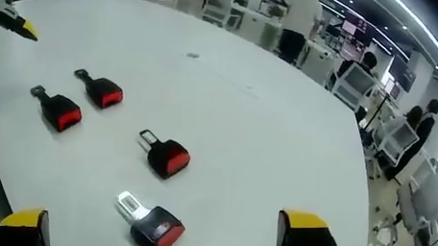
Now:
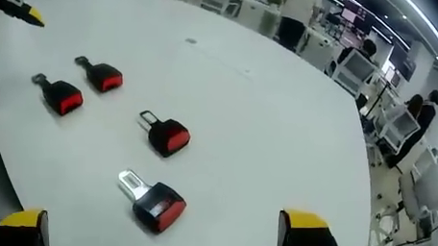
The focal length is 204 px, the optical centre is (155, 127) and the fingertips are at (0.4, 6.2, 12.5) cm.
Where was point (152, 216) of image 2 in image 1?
[149, 240]
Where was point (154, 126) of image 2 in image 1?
[153, 146]
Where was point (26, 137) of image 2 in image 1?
[23, 152]
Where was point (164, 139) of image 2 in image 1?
[164, 161]
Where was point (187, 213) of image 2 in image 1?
[185, 237]
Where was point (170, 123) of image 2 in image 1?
[170, 144]
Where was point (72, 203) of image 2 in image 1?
[71, 222]
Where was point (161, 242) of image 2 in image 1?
out of view
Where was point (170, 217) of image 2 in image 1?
[168, 241]
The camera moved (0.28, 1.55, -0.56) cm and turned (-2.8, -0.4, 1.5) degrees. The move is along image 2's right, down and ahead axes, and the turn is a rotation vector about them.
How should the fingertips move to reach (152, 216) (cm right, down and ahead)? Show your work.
Match in image 1: (149, 240)
Lens distortion: too large to triangulate
Depth ≈ 21.0 cm
Right of the camera ≈ -0.3 cm
Down from the camera ≈ 9.9 cm
From the fingertips = (right, down, depth) − fingertips = (-0.3, 9.9, 21.0) − (0.4, 6.2, 12.5) = (-0.7, 3.7, 8.5) cm
Would closing now pinch that exact spot? no
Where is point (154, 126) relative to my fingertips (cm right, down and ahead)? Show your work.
Match in image 1: (153, 146)
Lens distortion: small
Without the rotation = (153, 146) rotated by (2.8, 0.4, -1.5) degrees = (155, 136)
Parallax in y = 136 − 126 = 10 px
Pixels from centre = 136 − 127 = 9 px
Depth = (focal length × move down − pixels from centre × move ahead) ÷ parallax = (204 × 1.55 − 9 × (-0.56)) ÷ 10 = (316.2 − (-5.04)) ÷ 10 = 321.24 ÷ 10 = 32.1 cm
Right of the camera = (x − centre x) × depth ÷ focal length = (154 − 155) × 32.1 ÷ 204 = -0.2 cm
Down from the camera = (y − centre y) × depth ÷ focal length = (126 − 127) × 32.1 ÷ 204 = -0.2 cm
From the fingertips = (right, down, depth) − fingertips = (-0.2, -0.2, 32.1) − (0.4, 6.2, 12.5) = (-0.6, -6.4, 19.6) cm
Would closing now pinch that exact spot? no
